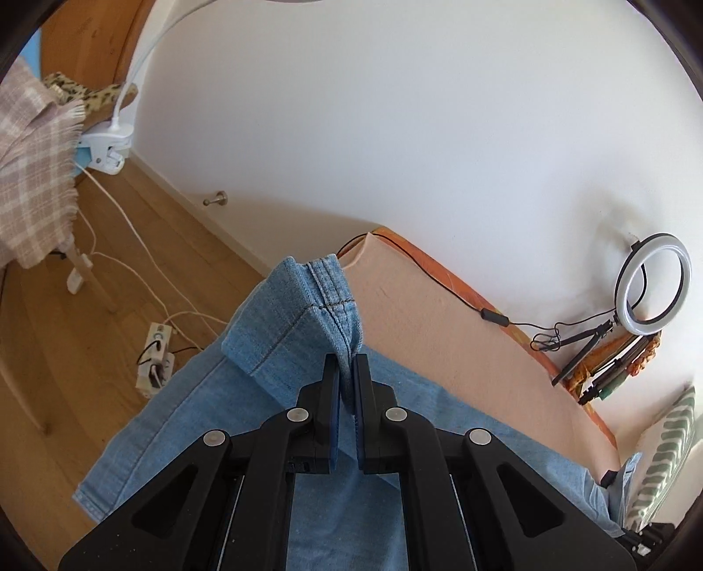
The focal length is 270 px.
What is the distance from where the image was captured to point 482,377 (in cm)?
33.7

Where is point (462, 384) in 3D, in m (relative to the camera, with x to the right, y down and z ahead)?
(0.147, 0.119, 0.308)

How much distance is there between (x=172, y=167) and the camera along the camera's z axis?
0.728 metres

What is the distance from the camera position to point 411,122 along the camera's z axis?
1.428 ft

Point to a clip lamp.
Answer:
[108,147]

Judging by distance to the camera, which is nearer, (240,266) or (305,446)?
(305,446)

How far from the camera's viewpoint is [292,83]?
1.545 feet

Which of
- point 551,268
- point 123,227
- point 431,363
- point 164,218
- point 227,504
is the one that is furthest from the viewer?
point 164,218

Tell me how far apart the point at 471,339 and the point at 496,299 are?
195 mm

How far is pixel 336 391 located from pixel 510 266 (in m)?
0.527

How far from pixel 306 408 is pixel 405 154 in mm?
512

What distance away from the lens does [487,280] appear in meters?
0.517

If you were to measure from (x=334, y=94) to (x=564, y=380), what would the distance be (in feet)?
2.814

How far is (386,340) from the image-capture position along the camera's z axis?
0.304 meters

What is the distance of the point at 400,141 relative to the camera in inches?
18.18

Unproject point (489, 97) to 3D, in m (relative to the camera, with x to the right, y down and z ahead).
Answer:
(0.262, -0.359, 0.351)

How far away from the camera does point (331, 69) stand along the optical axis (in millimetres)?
430

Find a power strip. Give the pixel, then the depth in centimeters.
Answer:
(154, 358), 39.8 centimeters

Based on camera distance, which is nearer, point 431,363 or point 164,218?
point 431,363
